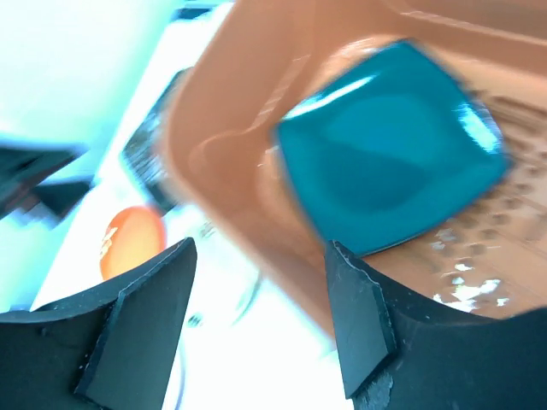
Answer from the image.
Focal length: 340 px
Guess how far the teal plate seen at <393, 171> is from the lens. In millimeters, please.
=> That's 306 millimeters.
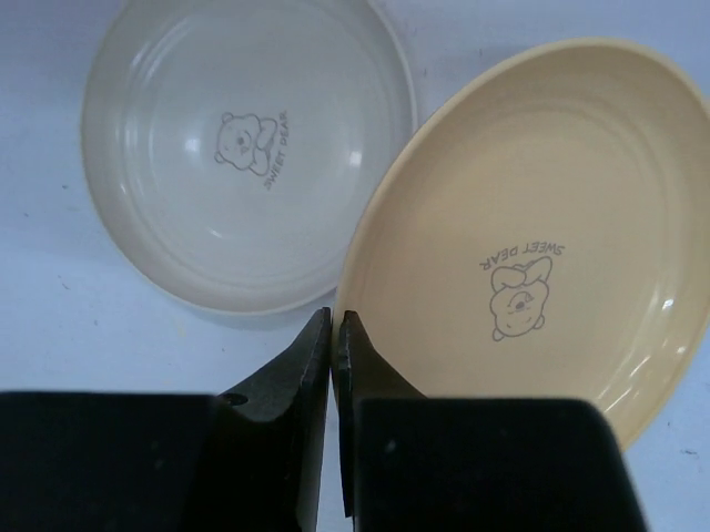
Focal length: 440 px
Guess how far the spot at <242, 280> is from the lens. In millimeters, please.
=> That's 256 millimeters.
